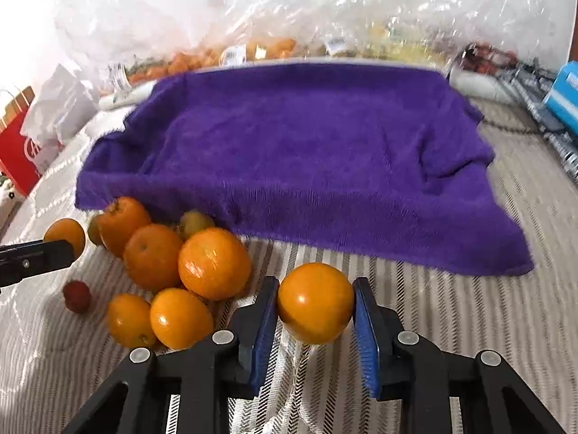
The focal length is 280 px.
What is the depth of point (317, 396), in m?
0.111
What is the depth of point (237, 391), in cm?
6.3
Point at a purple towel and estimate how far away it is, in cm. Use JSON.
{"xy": [301, 151], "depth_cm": 22.3}
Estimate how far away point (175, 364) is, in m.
0.066
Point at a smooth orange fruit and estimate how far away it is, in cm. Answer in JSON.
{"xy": [315, 302], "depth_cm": 9.7}
